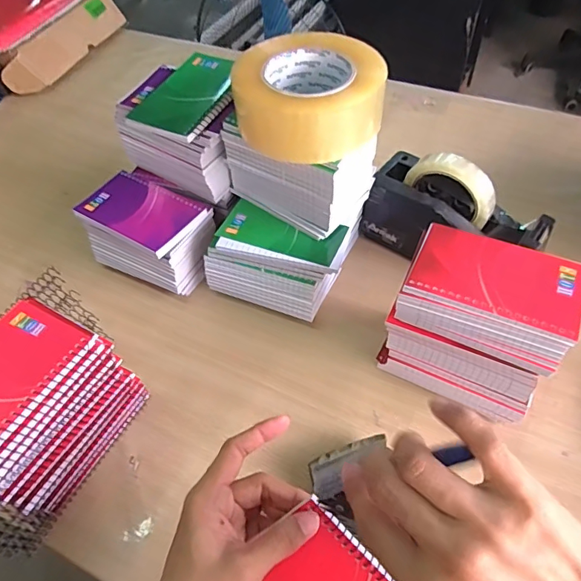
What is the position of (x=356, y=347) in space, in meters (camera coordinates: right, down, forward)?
(0.072, 0.063, 0.516)

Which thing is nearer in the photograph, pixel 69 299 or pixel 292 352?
pixel 69 299

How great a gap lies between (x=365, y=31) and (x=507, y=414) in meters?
2.098

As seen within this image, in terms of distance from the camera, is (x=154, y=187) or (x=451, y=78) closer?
(x=154, y=187)

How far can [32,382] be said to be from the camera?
351 mm

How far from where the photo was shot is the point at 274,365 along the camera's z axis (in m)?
0.517

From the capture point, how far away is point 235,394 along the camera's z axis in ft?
1.633

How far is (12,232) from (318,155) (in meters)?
0.653

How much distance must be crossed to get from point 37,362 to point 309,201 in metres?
0.277

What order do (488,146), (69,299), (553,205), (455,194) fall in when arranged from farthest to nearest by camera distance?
(488,146), (553,205), (455,194), (69,299)

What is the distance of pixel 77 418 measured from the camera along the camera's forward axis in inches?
15.53

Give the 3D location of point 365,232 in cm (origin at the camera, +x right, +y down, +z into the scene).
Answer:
(9.6, -7.4, 60.0)

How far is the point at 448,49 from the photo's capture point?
6.828 ft

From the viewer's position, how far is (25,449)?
350 mm

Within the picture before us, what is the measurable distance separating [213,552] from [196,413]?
0.711 ft

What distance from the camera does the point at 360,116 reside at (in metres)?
0.397

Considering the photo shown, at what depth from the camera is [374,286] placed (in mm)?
562

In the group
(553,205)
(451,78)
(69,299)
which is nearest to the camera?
(69,299)

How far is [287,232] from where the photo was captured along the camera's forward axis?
0.503 metres

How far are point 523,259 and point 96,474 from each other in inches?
16.91

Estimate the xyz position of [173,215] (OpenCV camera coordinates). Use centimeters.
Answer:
(-12.9, -8.3, 52.1)

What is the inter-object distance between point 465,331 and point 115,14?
1.064 meters
